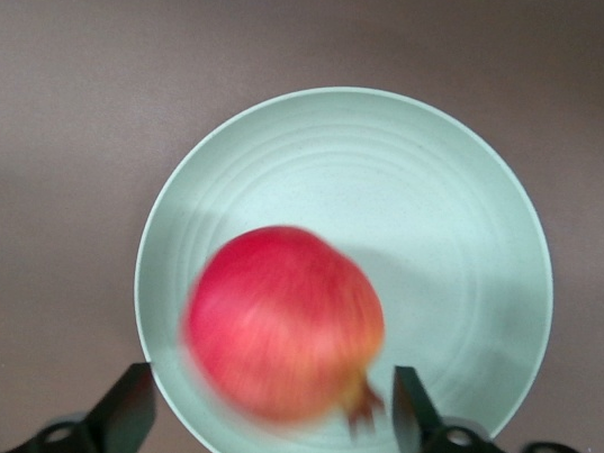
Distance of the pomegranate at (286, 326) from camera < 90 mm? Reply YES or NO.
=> NO
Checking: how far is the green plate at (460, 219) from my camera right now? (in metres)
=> 0.258 m
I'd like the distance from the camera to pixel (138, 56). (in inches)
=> 10.7 in
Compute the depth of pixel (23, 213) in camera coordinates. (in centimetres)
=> 28.1 cm
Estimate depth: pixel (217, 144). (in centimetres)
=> 25.2 cm
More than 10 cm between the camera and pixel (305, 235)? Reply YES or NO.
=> YES
